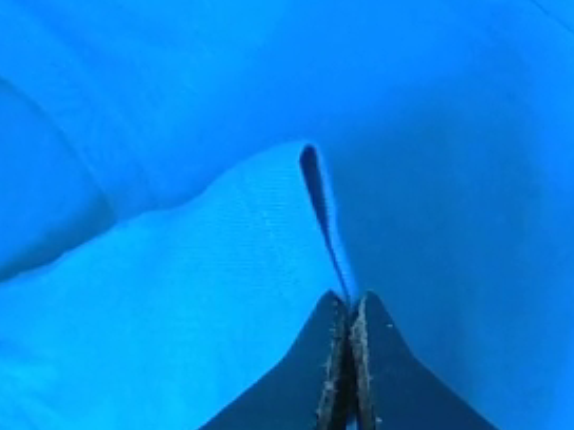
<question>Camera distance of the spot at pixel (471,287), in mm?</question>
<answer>Approximately 217 mm.</answer>
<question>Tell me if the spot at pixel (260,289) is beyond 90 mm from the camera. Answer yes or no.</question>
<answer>yes</answer>
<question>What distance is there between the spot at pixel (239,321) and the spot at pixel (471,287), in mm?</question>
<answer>It's about 62 mm.</answer>
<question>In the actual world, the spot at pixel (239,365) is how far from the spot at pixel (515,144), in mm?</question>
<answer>That's roughly 91 mm.</answer>
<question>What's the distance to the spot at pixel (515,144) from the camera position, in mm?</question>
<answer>209 mm, roughly.</answer>
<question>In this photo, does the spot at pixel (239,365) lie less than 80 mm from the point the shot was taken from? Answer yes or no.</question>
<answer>no</answer>
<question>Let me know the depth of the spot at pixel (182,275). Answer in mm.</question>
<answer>Approximately 215 mm.</answer>
